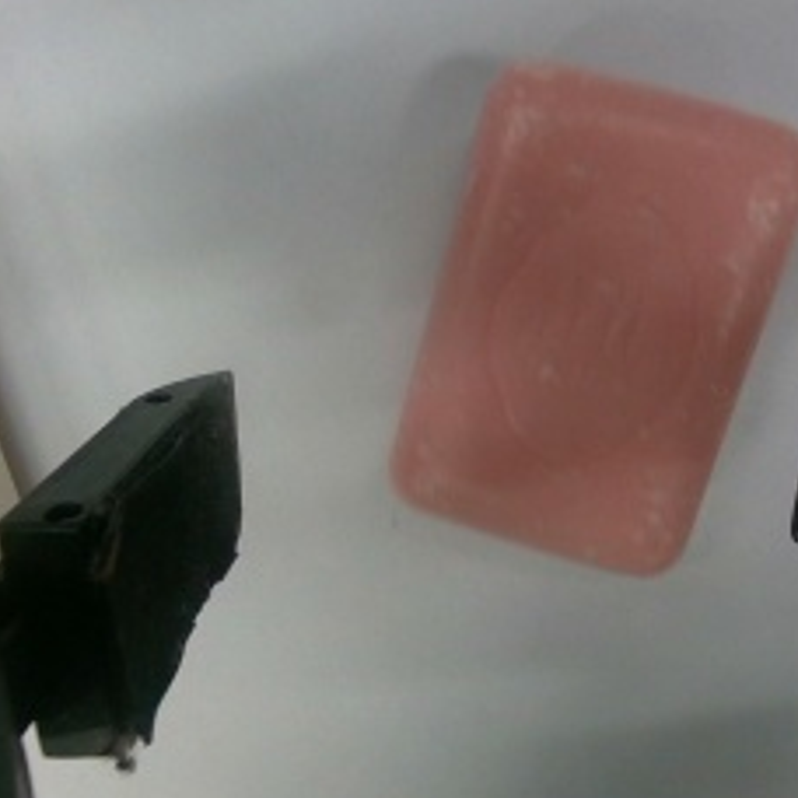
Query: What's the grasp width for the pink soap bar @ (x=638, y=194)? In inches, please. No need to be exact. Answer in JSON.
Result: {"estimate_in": 2}
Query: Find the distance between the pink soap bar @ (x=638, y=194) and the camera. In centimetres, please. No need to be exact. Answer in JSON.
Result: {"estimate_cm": 12}
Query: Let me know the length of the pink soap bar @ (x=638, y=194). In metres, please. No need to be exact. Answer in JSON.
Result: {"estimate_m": 0.07}
